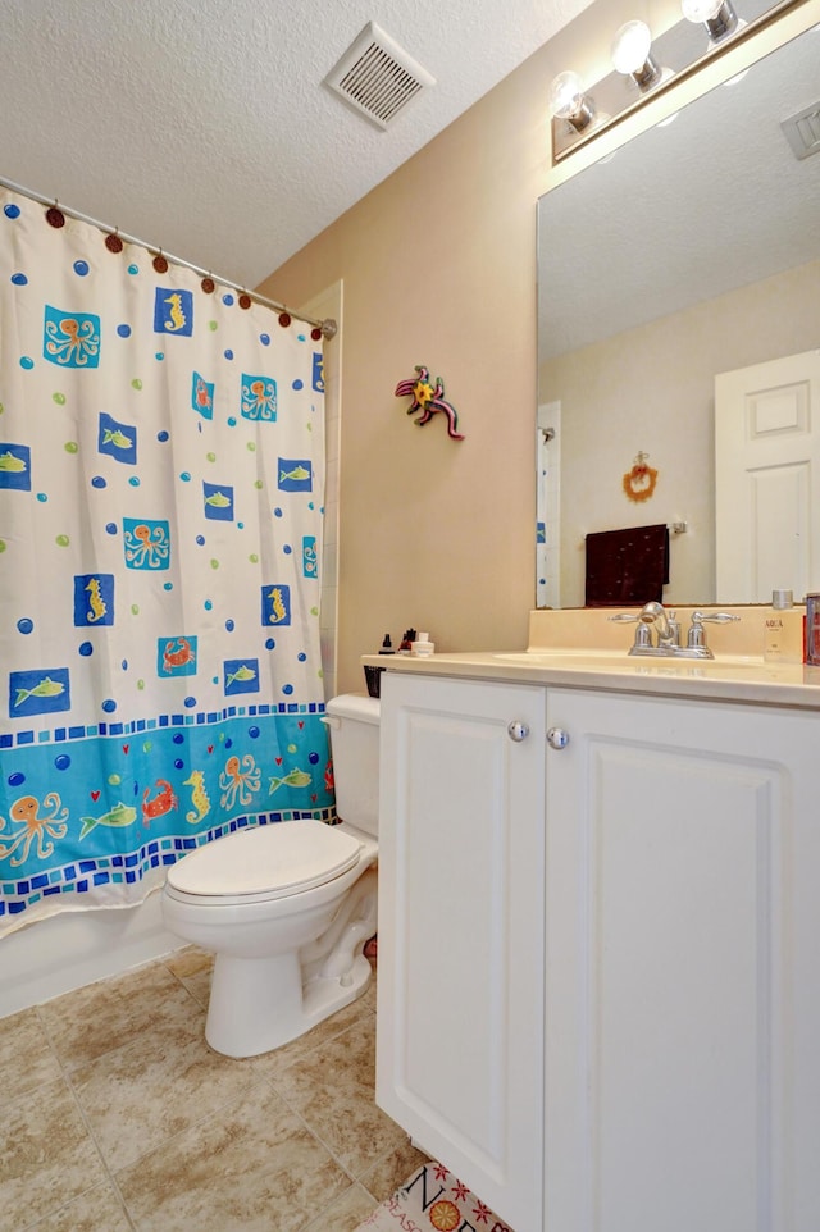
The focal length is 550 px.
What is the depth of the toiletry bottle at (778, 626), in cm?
95.1
